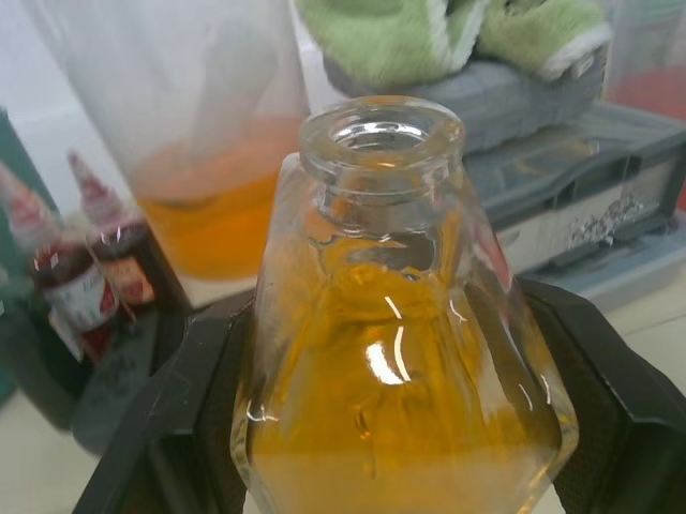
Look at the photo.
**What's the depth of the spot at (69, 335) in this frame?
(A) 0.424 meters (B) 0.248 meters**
B

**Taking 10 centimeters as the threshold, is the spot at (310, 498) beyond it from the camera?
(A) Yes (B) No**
B

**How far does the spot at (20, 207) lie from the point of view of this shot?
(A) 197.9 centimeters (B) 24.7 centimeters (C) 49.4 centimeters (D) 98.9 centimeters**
B

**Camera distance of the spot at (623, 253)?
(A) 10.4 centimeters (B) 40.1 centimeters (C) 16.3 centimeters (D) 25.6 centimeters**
D

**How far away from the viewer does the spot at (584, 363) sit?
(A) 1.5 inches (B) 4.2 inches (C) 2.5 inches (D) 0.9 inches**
C

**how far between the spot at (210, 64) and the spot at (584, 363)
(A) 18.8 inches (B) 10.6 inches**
B

